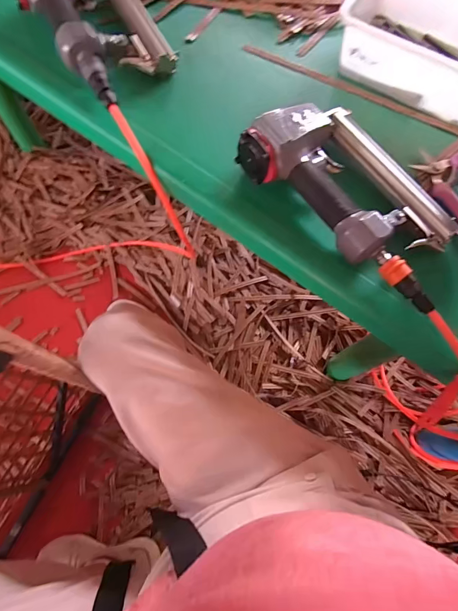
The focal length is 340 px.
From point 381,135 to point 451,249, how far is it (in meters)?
0.190

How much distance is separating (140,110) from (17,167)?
697 mm

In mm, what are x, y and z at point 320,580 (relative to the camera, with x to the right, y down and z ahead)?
(46, 139, 173)

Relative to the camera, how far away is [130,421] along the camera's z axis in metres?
0.394

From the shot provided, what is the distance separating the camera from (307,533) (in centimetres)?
21.5

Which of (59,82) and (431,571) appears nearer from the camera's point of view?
(431,571)

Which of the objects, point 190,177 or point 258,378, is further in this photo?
point 258,378

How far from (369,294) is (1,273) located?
896mm

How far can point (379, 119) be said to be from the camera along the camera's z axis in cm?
48.0

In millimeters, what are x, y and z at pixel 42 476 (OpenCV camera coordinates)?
(-384, 355, 718)

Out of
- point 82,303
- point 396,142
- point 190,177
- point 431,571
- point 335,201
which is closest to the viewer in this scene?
point 431,571

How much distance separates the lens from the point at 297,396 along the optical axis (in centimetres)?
77.9

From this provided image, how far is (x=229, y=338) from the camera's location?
0.829 meters

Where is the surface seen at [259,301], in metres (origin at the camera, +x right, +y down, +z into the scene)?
(0.079, -0.009, 0.866)

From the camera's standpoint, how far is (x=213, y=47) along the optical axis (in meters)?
0.494

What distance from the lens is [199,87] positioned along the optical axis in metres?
0.474

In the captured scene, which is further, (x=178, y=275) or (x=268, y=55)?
(x=178, y=275)

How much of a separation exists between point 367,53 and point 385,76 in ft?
0.132

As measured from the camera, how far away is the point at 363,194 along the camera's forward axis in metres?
0.419

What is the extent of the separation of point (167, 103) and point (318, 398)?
2.089ft

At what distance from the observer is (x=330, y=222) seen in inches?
14.73

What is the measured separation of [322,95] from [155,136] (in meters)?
0.250

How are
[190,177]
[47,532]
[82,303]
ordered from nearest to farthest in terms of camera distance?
1. [190,177]
2. [47,532]
3. [82,303]
